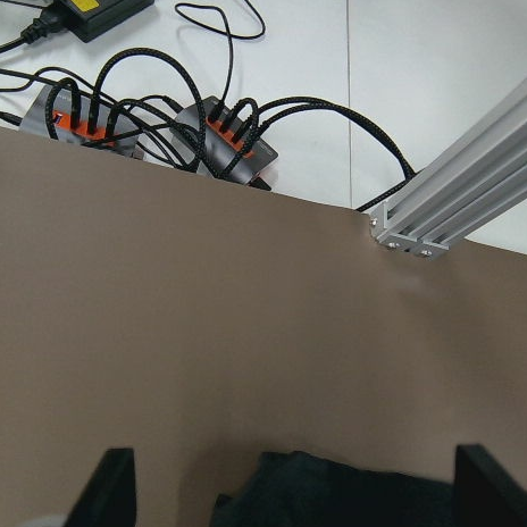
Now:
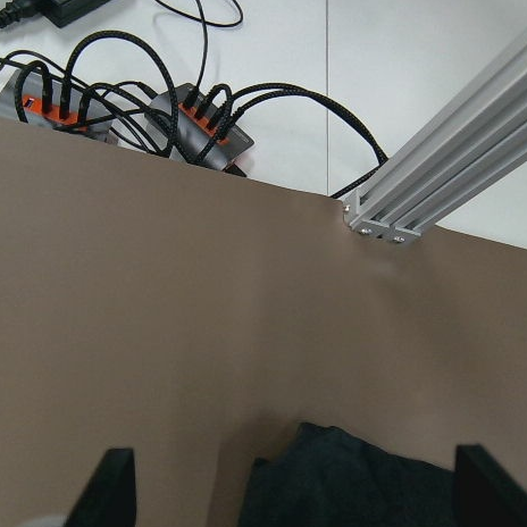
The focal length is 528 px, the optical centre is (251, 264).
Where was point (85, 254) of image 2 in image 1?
[117, 271]
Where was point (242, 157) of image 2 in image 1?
[266, 169]
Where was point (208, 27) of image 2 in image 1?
[233, 41]
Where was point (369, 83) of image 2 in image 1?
[391, 93]
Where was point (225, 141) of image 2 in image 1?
[250, 154]
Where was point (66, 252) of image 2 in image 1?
[98, 269]
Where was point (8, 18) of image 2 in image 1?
[36, 34]
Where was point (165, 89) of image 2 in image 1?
[191, 103]
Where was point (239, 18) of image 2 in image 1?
[261, 30]
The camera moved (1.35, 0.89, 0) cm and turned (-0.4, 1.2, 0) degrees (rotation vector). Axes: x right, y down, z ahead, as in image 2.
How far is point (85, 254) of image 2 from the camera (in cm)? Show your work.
Match in image 1: (117, 271)
Lens distortion: small
Without the rotation = (117, 271) rotated by (0.4, -1.2, 0) degrees = (105, 267)
Disparity in x = 105 - 85 = 20 px
Pixels from centre = 105 - 251 = -146 px
Depth = (focal length * move right - pixels from centre * move ahead) / disparity = (528 * 1.35 - (-146) * 0) / 20 = (712.8 - 0) / 20 = 712.8 / 20 = 35.6 cm
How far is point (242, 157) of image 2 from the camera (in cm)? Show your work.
Match in image 1: (266, 169)
Lens distortion: small
Without the rotation = (266, 169) rotated by (0.4, -1.2, 0) degrees = (255, 165)
Disparity in x = 255 - 242 = 13 px
Pixels from centre = 255 - 251 = 4 px
Depth = (focal length * move right - pixels from centre * move ahead) / disparity = (528 * 1.35 - 4 * 0) / 13 = (712.8 - 0) / 13 = 712.8 / 13 = 54.8 cm
